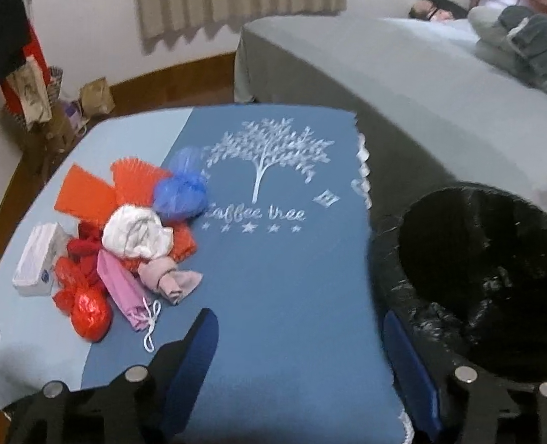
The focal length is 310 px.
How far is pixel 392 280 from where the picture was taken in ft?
0.939

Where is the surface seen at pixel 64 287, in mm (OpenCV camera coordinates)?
(-238, 69, 283)

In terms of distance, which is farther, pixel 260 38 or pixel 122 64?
pixel 122 64

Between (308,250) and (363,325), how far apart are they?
10.9 centimetres

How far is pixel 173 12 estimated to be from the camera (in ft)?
5.410

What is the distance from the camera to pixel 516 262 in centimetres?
39.1

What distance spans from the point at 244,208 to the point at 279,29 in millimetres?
1317

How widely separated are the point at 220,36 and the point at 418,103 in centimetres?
184.1

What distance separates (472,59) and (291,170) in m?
1.407

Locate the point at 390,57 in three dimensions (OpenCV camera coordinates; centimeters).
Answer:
(43.1, -63.9, 99.7)

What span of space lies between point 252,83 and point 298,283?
163.0 centimetres

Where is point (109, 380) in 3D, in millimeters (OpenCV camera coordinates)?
(-174, 158, 253)

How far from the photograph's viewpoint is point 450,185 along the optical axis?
39.7 centimetres

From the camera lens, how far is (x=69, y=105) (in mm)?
1717

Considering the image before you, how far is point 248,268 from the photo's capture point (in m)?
0.340

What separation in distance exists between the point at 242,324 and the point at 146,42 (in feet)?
7.343

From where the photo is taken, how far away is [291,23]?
4.586ft

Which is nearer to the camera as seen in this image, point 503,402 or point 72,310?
point 503,402

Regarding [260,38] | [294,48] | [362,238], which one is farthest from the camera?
[260,38]

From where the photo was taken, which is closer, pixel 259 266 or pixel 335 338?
pixel 335 338

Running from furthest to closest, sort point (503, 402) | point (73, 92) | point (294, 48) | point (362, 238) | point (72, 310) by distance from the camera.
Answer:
1. point (73, 92)
2. point (294, 48)
3. point (362, 238)
4. point (72, 310)
5. point (503, 402)

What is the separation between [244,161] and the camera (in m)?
0.474

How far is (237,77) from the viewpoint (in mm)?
1721
